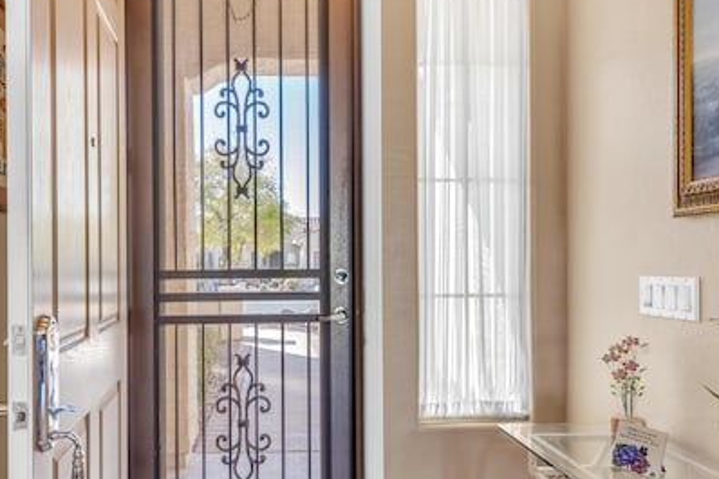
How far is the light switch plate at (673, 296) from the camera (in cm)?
170.5
